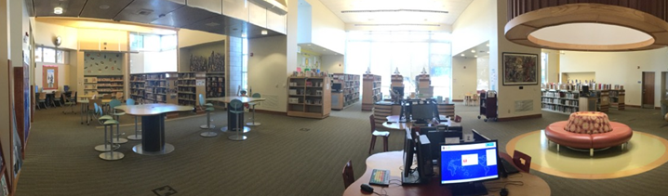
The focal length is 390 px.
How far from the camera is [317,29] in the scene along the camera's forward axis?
49.0 ft

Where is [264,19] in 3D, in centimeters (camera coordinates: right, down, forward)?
(-174, -204, 1064)

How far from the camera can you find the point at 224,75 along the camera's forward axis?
15.0m

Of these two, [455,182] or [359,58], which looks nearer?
[455,182]

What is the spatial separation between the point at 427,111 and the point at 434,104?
180 mm

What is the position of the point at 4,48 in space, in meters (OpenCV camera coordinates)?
(-2.89, -0.43, 3.95)

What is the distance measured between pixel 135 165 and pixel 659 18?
21.2 feet

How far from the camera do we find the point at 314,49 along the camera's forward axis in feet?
56.3

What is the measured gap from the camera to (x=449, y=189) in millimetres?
2474

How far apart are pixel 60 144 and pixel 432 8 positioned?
1260cm

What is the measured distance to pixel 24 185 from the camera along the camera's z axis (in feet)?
15.7

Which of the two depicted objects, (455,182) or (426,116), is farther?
(426,116)

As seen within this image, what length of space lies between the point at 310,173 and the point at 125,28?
16279 mm

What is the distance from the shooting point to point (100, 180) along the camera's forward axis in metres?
4.99

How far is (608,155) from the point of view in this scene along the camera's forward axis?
20.0 feet

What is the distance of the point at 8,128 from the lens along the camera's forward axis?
3.98m

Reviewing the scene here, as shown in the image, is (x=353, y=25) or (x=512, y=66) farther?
(x=353, y=25)

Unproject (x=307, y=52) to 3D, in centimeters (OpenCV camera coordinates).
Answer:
(-110, -209, 1835)

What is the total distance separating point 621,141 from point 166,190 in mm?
7205

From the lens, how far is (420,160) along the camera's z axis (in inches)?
100

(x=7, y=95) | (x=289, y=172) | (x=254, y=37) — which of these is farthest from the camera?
(x=254, y=37)

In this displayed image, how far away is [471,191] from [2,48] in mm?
4218

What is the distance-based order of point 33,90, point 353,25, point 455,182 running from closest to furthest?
1. point 455,182
2. point 33,90
3. point 353,25
